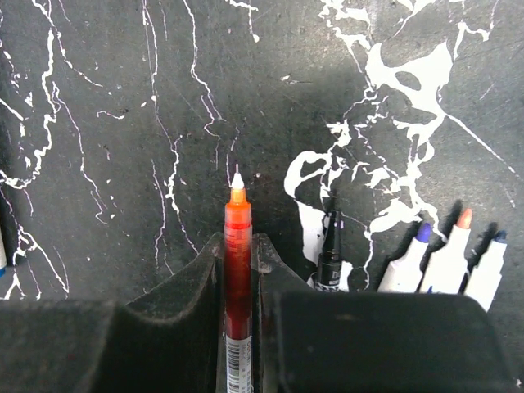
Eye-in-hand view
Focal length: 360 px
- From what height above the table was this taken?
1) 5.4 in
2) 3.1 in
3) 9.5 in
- 1) 5.4 in
